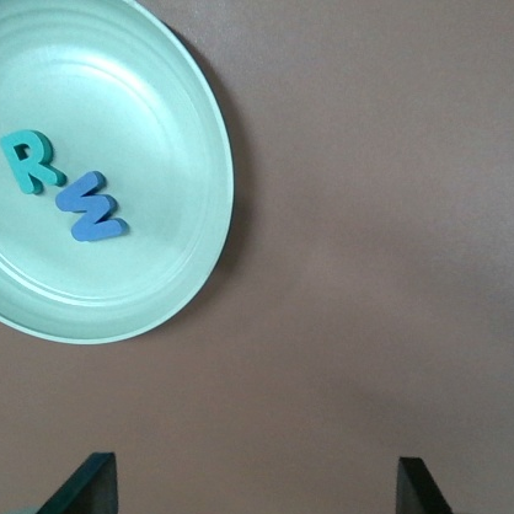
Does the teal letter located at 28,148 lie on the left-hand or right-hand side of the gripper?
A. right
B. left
B.
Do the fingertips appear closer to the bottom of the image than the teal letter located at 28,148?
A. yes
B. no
A.
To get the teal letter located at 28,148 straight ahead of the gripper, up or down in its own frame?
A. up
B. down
A.
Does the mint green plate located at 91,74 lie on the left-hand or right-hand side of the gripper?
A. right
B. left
B.
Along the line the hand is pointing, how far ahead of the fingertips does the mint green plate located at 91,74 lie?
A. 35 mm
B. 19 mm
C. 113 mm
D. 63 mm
C.
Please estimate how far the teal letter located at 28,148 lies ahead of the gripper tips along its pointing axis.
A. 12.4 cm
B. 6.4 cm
A.
